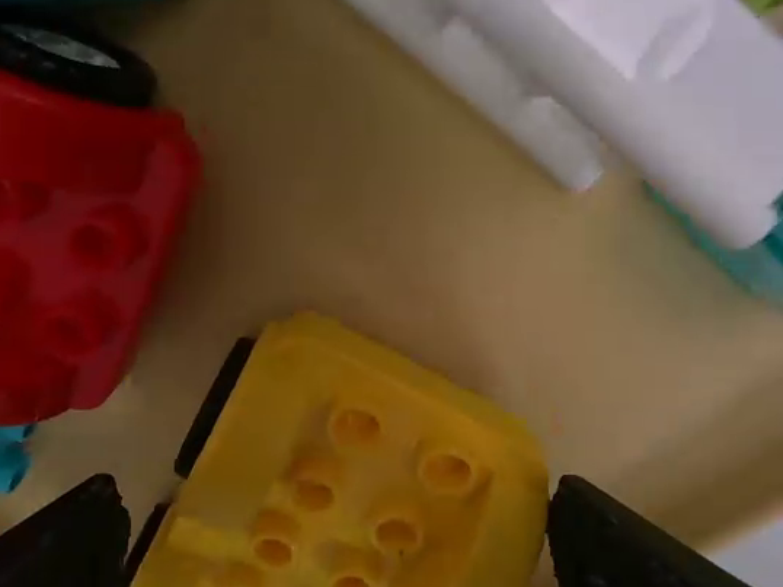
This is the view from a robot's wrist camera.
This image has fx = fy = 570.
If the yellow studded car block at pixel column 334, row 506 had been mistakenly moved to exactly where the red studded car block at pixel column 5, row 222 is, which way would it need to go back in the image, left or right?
right
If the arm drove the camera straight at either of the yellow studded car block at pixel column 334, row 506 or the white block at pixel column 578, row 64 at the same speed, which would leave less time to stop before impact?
the white block
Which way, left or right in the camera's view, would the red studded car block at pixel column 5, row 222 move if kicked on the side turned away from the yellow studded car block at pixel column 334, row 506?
right
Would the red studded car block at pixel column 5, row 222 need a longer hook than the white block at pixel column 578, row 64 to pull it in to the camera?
yes
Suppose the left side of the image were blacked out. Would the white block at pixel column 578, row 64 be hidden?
no
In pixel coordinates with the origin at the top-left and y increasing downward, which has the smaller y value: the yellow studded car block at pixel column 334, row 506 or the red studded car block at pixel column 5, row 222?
the red studded car block
